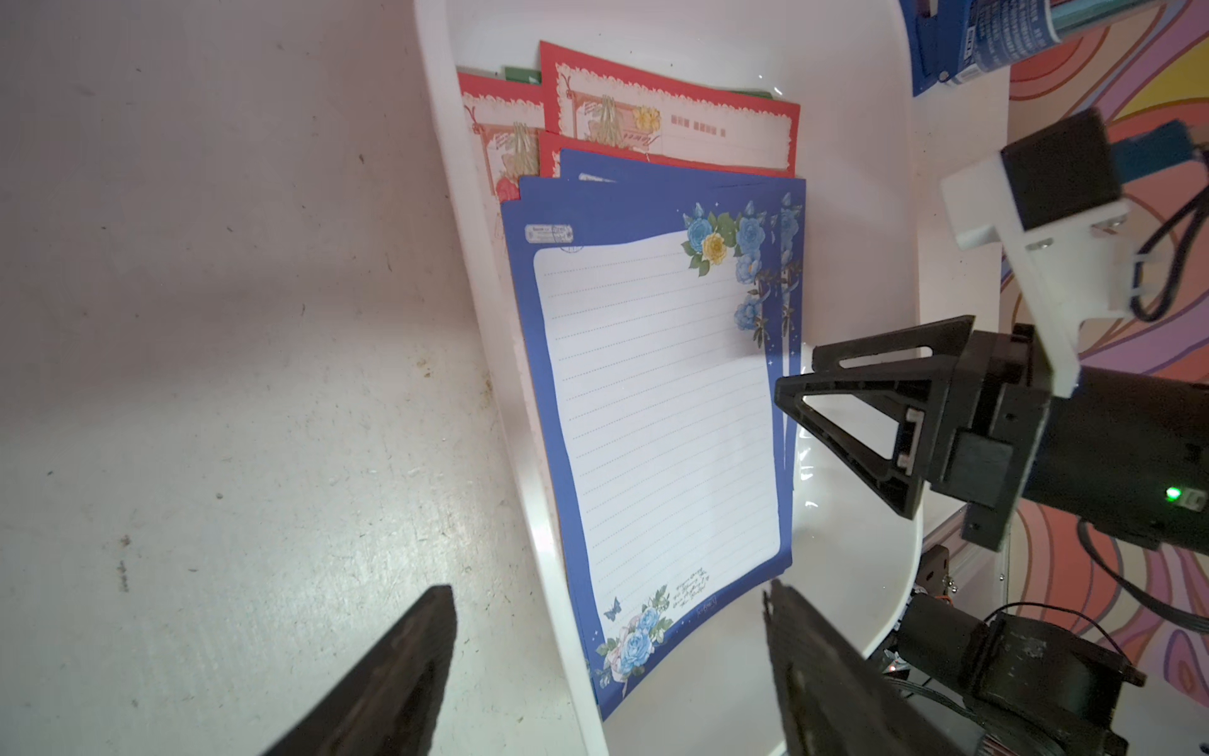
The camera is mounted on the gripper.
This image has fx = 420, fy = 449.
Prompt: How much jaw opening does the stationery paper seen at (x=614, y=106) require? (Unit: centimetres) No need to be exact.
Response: Just about 4 cm.

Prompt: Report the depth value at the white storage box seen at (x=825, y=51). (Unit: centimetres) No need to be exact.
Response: Estimated at 24 cm.

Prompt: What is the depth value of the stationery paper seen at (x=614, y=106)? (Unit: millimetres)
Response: 210 mm from the camera.

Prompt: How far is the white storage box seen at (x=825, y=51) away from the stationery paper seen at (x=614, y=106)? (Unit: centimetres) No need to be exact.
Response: They're about 13 cm apart.

